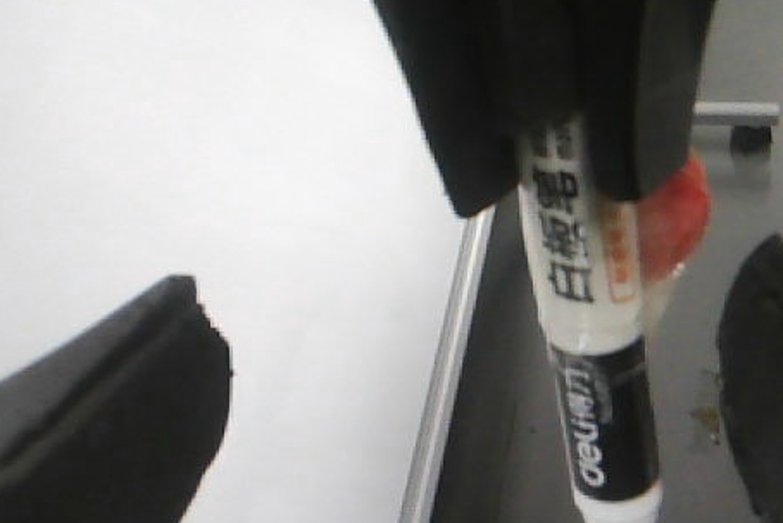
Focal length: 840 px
How wide must the gripper open to fit around the small label at pixel x=601, y=387? Tell me briefly.
roughly 1.3 centimeters

